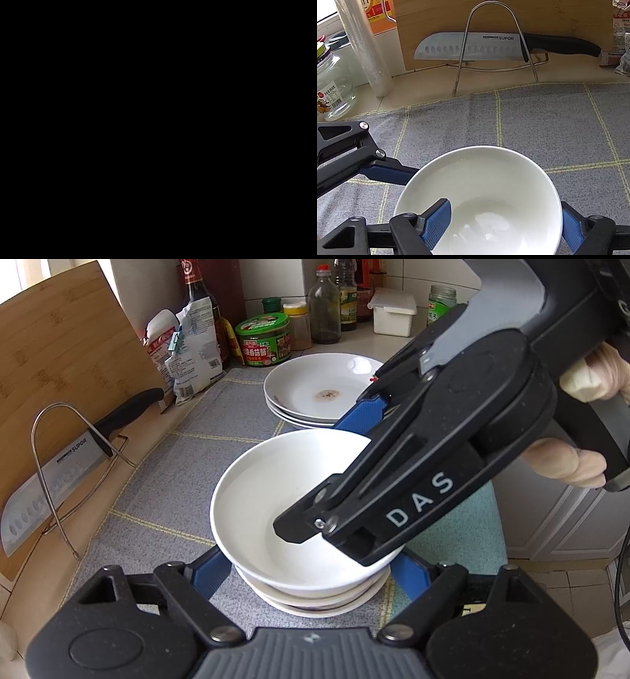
* **true distance the white bowl located at (491, 186) to the knife located at (472, 49) (millimetres):** 259
* **lens-to-grey checked mat located at (543, 121) distance (millimetres):** 325
* **Distance (the spot at (484, 41), the grey checked mat located at (543, 121)) (millimetres):** 152
